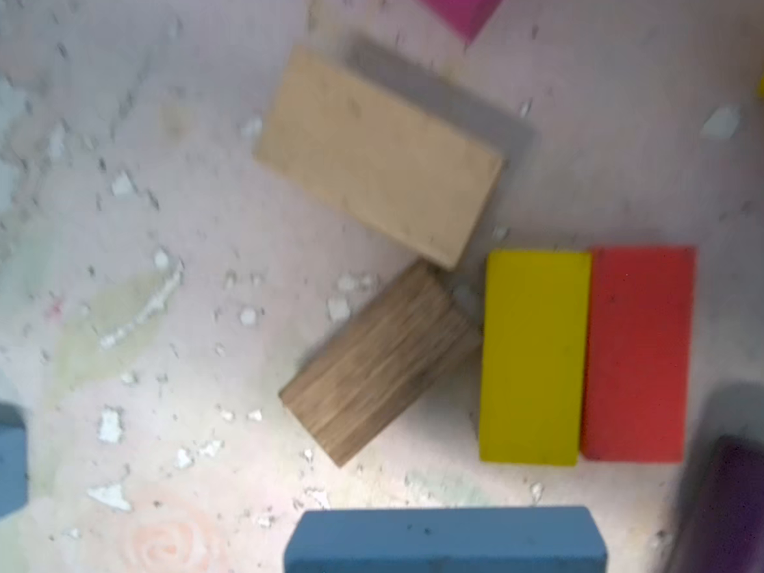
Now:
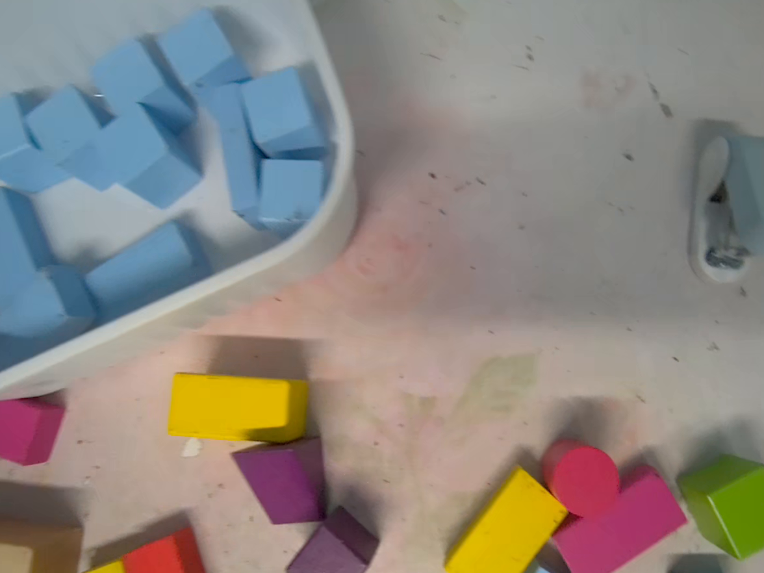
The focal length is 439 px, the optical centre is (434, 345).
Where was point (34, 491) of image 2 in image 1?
[434, 87]
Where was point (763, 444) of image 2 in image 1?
out of view
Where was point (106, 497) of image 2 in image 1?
[551, 151]
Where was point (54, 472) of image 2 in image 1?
[473, 69]
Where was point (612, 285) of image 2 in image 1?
out of view
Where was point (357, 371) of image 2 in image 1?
out of view
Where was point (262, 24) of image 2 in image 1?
out of view
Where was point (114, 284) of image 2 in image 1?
out of view
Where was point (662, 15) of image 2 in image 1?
out of view
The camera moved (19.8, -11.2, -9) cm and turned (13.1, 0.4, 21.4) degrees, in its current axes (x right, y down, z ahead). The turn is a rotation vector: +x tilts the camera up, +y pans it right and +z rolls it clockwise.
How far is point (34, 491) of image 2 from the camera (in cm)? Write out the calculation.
Match in image 1: (434, 87)
Lens distortion: small, but non-square pixels can throw off triangulation
Depth ≈ 24.1 cm
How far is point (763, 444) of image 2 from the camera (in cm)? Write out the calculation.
Match in image 1: out of view, so can't triangulate
Depth ≈ 22.8 cm
